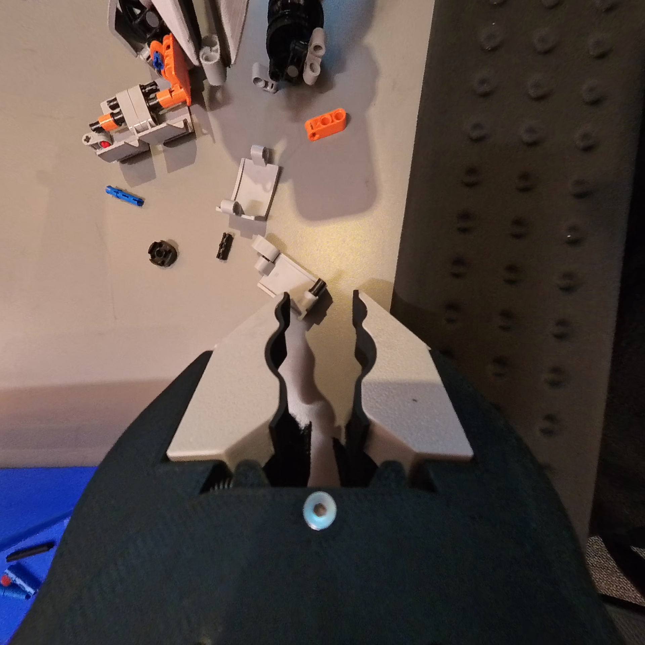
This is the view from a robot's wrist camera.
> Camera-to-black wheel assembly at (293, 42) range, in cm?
13.8 cm
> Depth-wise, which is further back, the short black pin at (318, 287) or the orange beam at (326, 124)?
the orange beam
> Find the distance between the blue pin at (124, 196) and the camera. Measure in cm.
17.1 cm
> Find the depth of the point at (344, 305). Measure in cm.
15.5 cm
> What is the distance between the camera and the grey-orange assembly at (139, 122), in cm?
16.4 cm
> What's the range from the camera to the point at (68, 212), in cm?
18.1 cm
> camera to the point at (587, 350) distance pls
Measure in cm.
12.0 cm
